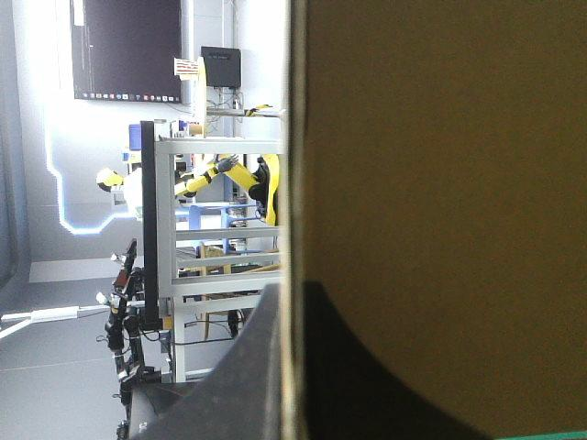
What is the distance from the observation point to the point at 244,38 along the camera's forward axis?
5.337 meters

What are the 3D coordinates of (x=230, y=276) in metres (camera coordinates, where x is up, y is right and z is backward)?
(-0.344, -0.258, -1.968)

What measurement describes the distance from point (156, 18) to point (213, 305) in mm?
4316

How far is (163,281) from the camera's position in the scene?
1.829 m

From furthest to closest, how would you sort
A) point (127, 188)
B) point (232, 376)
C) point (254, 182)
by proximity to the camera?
point (254, 182)
point (127, 188)
point (232, 376)

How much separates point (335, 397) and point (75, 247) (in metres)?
5.999

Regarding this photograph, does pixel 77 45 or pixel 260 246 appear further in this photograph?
pixel 77 45

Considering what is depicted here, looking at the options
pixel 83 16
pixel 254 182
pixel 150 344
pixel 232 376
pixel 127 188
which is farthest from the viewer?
pixel 83 16

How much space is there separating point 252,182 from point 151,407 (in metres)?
2.068

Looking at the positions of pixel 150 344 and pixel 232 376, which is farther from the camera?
pixel 150 344

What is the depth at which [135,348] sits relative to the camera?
6.624ft

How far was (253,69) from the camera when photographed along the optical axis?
5.025 meters

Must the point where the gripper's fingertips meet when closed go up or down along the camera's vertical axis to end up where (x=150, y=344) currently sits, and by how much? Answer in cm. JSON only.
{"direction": "down", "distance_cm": 74.8}

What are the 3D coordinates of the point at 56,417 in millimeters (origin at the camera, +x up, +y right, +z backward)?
(-1512, -1600, -3138)

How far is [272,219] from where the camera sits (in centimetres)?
346.1

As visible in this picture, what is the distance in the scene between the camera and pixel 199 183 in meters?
3.501

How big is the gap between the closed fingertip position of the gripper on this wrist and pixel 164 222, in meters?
1.743

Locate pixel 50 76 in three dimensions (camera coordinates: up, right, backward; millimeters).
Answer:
(1355, -2673, -5123)

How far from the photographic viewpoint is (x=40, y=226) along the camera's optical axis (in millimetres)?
5328

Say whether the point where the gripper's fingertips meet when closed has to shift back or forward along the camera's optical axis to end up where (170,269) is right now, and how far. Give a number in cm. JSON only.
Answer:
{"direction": "forward", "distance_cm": 171.0}

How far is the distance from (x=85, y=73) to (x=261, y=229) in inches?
132.21

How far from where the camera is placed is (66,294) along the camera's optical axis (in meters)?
5.070

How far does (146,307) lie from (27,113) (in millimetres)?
4284

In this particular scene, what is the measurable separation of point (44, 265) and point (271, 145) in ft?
14.837

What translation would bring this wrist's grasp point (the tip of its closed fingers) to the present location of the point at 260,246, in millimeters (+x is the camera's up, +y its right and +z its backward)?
(-402, -268, -3892)

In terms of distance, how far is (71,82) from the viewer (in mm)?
5175
